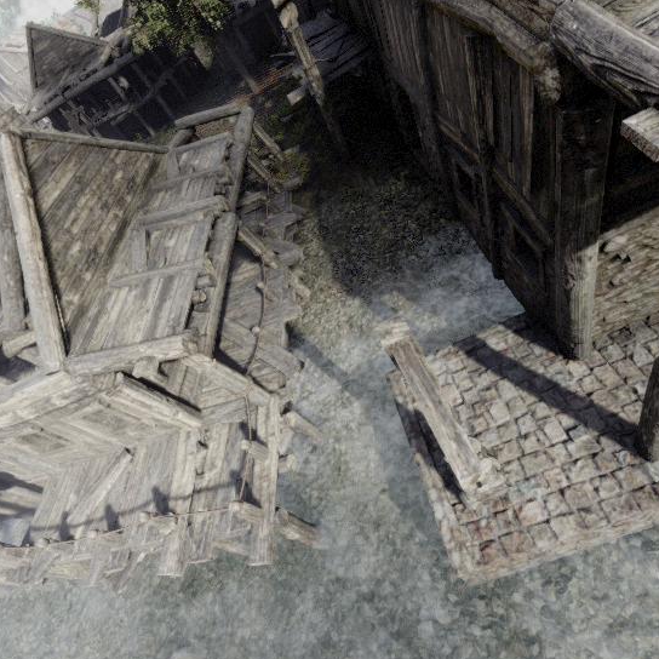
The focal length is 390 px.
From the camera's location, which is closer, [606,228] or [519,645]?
[606,228]

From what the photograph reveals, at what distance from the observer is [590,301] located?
6.06 meters

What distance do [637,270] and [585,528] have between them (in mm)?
4197

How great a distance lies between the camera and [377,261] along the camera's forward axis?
40.2 feet

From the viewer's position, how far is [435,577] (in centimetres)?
788

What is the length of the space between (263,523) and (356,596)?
2777 millimetres

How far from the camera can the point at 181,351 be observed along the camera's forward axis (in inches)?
289

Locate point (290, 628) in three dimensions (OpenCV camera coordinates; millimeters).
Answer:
(-823, 6380, 8739)

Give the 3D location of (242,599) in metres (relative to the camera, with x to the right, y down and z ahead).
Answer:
(-2.00, 6.27, 9.52)

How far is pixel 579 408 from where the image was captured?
270 inches

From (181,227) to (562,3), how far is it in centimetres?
886

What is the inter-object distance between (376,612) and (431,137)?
35.5ft

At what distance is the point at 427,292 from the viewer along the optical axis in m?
11.0

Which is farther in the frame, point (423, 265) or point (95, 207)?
point (423, 265)

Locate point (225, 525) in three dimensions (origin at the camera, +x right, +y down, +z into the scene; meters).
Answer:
(-2.05, 3.88, 8.04)

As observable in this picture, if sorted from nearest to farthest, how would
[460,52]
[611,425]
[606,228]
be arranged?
1. [606,228]
2. [460,52]
3. [611,425]

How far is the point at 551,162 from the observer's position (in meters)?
4.87

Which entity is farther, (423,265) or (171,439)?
(423,265)

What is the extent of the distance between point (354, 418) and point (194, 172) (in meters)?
8.45

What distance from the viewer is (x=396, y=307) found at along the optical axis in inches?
441

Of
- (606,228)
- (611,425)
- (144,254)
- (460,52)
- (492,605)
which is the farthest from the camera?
(144,254)

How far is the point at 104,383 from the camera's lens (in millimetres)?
8070

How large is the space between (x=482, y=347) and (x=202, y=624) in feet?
30.3
